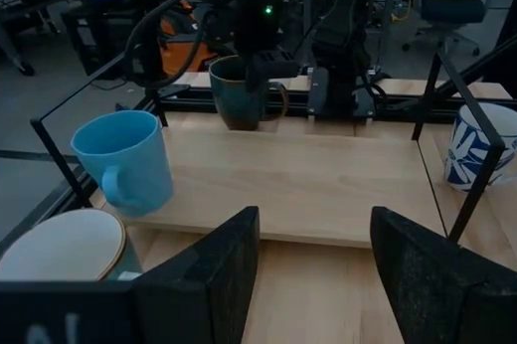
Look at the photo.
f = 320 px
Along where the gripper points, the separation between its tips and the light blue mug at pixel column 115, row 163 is 20.1 cm.
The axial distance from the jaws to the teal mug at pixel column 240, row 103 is 43.3 cm.
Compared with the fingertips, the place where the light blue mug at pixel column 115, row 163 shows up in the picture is higher.
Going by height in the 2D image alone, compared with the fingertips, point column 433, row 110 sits higher.
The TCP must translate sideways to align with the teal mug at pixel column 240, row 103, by 9.6 cm to the left.
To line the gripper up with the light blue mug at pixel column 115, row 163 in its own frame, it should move 18.4 cm to the left and 4.7 cm down.
